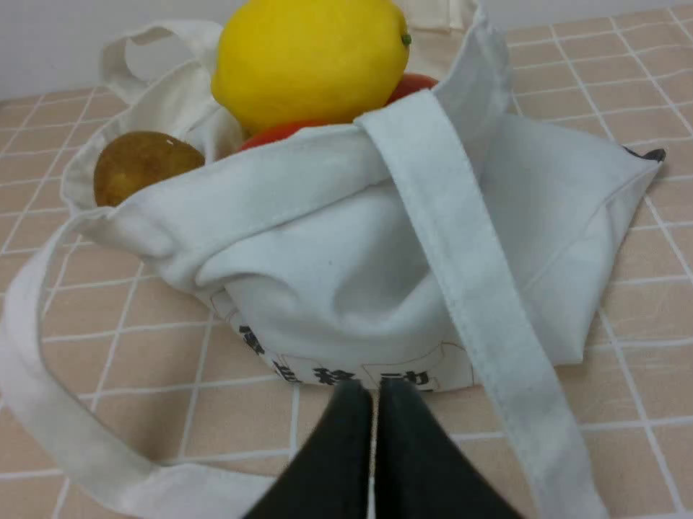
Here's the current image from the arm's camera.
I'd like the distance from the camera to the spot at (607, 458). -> It's about 9.6 inches away.
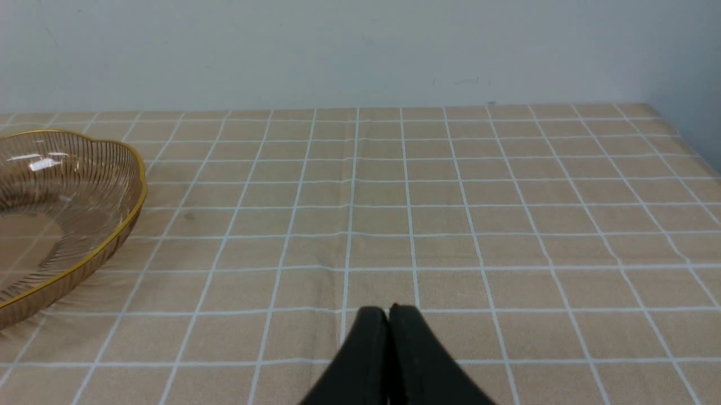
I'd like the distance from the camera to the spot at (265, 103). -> It's about 21.0 inches away.
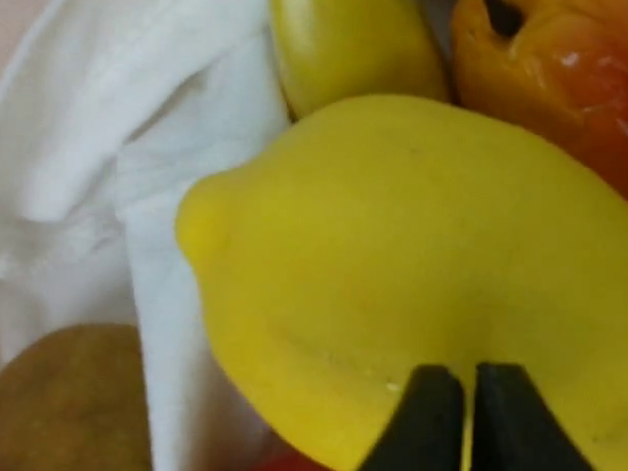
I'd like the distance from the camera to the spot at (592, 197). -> It's about 5.5 inches away.
